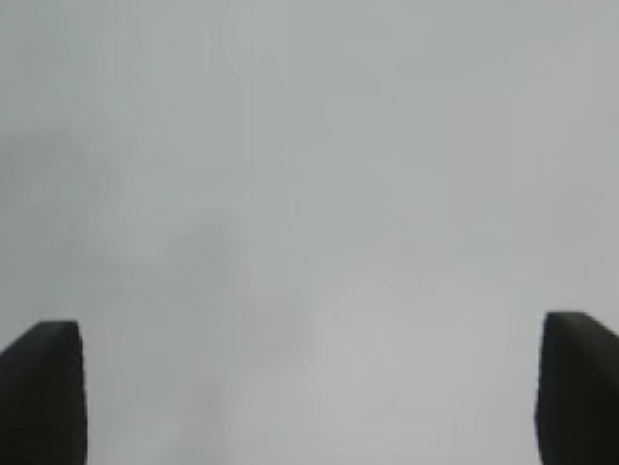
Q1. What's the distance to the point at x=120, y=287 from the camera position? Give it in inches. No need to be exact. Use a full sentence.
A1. The camera is separated from the point at x=120, y=287 by 15 in.

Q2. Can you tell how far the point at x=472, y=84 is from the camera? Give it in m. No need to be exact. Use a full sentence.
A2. The point at x=472, y=84 lies at roughly 0.45 m from the camera.

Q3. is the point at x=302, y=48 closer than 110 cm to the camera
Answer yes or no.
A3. yes

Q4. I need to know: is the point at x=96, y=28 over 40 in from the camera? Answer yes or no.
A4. no

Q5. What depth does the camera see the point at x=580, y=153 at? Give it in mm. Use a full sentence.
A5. The point at x=580, y=153 lies at roughly 422 mm from the camera.

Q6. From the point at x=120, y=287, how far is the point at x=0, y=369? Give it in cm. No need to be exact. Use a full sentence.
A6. The distance separating the point at x=120, y=287 and the point at x=0, y=369 is roughly 28 cm.

